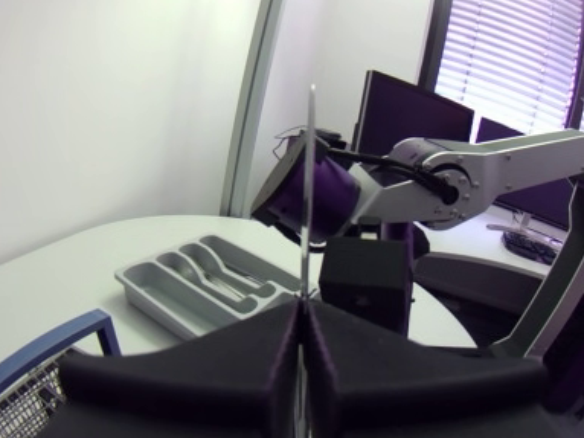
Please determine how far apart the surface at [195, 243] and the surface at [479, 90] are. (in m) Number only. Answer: 2.15
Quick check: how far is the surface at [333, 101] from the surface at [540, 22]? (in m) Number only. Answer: 1.67
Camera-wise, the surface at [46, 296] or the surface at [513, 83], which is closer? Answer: surface at [46, 296]
